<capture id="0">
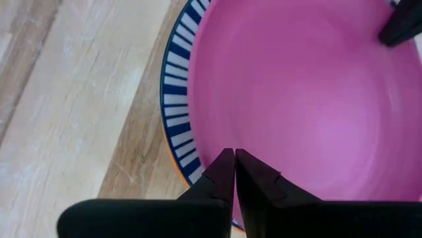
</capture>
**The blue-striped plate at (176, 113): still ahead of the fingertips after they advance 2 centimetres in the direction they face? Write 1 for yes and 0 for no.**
1

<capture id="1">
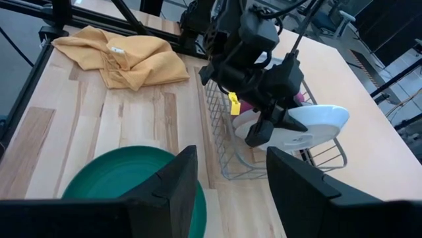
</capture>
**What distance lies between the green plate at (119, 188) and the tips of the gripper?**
About 37.7 centimetres straight-line.

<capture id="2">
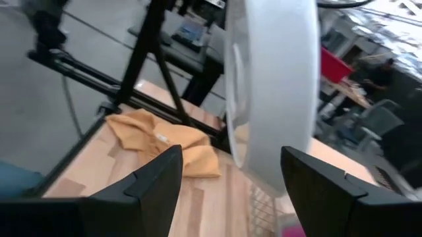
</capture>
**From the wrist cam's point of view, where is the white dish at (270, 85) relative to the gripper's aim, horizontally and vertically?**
Correction is 2.3 centimetres right and 2.9 centimetres up.

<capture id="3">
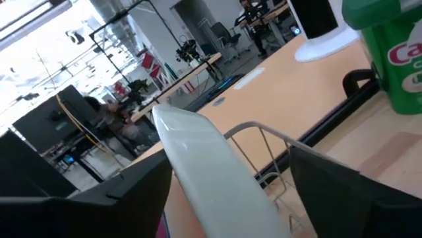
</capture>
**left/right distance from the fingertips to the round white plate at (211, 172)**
1.1 centimetres left, approximately.

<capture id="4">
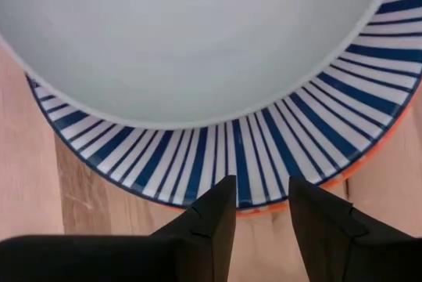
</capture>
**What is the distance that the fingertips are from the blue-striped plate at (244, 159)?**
The blue-striped plate at (244, 159) is 2.4 centimetres away.

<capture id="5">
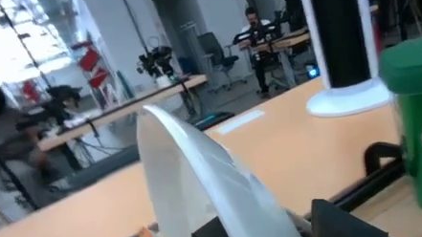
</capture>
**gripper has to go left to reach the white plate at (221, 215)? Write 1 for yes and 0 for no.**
1

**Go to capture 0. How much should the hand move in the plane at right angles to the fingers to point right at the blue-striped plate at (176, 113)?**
Move 3.3 centimetres left and 1.4 centimetres up.

